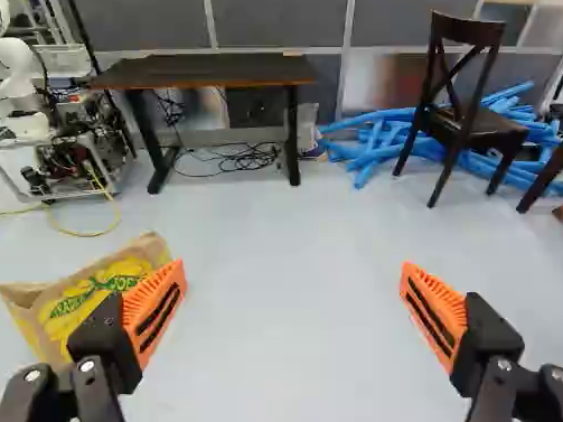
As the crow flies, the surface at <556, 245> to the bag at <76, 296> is 209.0 cm.
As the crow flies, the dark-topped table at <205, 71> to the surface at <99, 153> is 71.2 cm.
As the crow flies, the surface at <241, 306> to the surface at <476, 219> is 133.5 cm.
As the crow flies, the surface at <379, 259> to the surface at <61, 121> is 174.1 cm.
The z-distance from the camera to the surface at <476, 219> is 143.4 cm.
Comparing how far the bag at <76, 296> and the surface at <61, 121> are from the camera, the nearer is the bag at <76, 296>.
